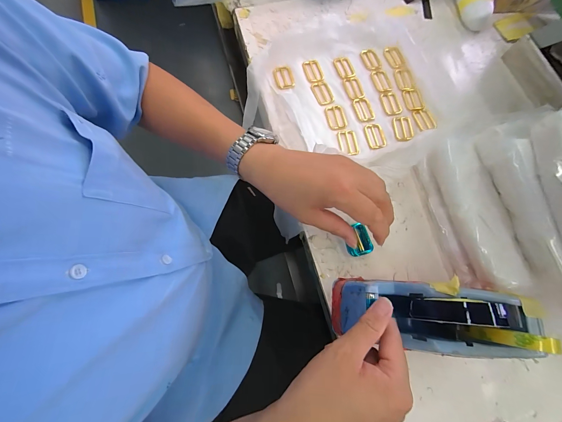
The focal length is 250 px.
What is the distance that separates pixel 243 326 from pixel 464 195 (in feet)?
1.295

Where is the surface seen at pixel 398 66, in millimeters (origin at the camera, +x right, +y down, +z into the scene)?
(217, -265, 459)

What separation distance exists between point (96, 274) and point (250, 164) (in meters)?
0.173

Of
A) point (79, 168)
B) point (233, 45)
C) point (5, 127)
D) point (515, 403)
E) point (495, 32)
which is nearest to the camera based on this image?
point (5, 127)

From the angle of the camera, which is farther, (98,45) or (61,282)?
(98,45)

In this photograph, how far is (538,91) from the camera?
1.491 ft

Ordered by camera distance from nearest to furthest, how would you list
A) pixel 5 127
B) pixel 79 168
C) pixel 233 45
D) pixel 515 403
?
pixel 5 127 → pixel 79 168 → pixel 515 403 → pixel 233 45

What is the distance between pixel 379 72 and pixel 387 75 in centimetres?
1.6

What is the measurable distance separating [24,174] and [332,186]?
0.229m

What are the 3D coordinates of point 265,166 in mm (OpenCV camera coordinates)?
(-16, -48, 271)

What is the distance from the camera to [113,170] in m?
0.213

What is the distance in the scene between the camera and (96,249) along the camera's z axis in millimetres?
200

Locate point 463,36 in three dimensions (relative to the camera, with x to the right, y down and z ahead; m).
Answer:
(0.358, -0.343, 0.492)

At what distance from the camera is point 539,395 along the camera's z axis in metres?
0.317

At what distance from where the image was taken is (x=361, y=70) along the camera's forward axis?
0.462 meters

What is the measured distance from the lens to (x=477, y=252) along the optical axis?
317mm

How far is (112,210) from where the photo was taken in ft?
0.697

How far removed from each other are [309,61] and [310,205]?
0.327 m

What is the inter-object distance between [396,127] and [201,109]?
1.046 feet

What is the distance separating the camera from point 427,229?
0.379 m

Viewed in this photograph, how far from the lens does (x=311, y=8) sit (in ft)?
1.624

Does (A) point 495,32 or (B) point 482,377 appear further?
(A) point 495,32

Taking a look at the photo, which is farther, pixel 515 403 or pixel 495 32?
pixel 495 32
